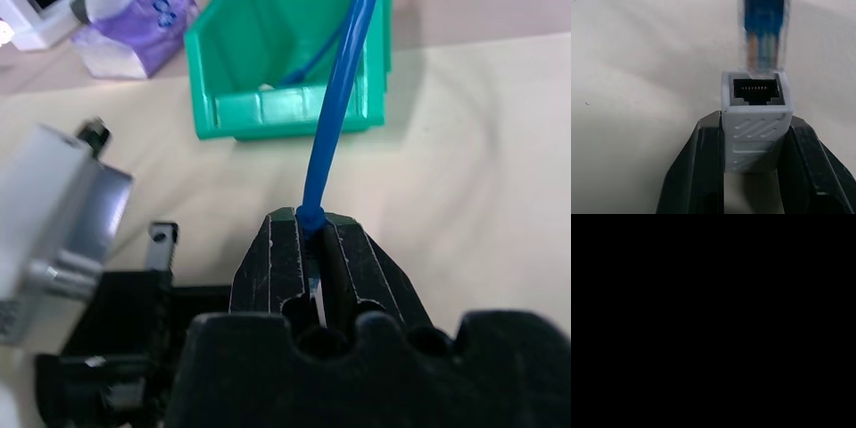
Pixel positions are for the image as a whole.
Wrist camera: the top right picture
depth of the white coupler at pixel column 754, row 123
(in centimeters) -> roughly 7.6 centimeters
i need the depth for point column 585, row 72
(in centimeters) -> roughly 11.9 centimeters
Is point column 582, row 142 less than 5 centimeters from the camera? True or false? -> false
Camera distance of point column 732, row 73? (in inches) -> roughly 3.4 inches
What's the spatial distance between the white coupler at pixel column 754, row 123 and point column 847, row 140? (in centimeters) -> roughly 4.3 centimeters
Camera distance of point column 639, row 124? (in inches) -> roughly 4.1 inches
